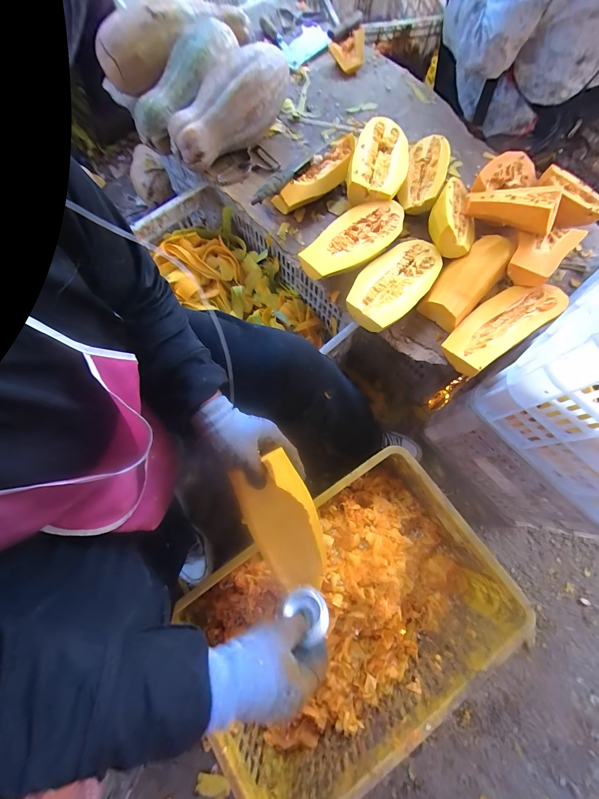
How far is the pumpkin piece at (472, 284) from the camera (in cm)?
57.6
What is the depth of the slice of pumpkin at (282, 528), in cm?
43.1
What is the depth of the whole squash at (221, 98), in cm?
65.0
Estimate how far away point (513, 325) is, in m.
0.520
